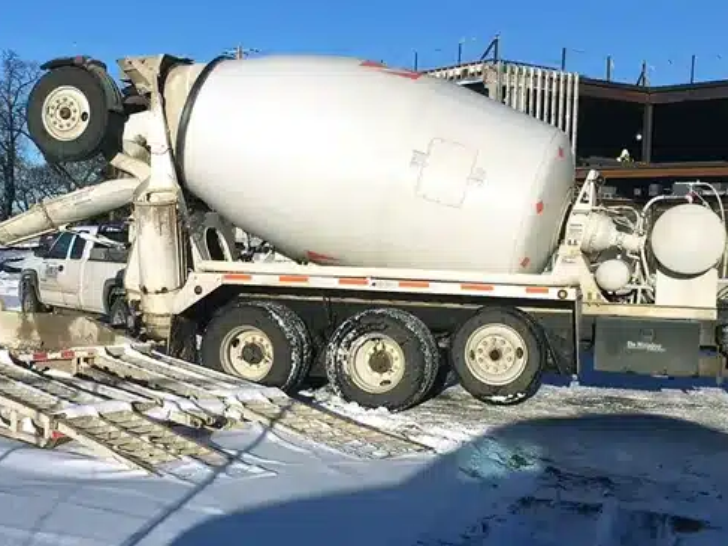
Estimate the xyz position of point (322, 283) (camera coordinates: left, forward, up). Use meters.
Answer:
(0.43, 11.14, -0.11)

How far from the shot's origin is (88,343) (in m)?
11.1

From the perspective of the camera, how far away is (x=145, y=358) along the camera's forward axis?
10.4 meters

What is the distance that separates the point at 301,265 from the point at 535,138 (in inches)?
108

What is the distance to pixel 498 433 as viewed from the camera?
9.94 meters

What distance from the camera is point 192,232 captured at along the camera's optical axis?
11.8 meters

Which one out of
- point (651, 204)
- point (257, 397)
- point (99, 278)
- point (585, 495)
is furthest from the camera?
point (99, 278)

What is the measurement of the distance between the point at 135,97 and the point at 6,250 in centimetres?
3197

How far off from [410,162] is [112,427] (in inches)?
160

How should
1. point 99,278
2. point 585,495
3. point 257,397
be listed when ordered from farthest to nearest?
point 99,278
point 257,397
point 585,495

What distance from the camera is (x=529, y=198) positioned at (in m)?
10.5

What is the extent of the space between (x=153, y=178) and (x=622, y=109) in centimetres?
2899

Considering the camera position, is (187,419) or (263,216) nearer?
(187,419)

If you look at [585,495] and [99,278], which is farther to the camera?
[99,278]

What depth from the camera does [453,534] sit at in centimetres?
666

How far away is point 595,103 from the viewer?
3620 cm

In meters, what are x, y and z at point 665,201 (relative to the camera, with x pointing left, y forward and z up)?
(-3.01, 11.29, 0.72)

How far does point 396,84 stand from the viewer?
1106cm

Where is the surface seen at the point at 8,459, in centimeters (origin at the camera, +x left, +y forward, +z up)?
(249, 749, -131)

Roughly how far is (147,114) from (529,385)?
4.84 metres

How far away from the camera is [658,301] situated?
10837mm

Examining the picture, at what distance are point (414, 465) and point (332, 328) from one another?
136 inches

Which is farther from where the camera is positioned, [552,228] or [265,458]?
[552,228]
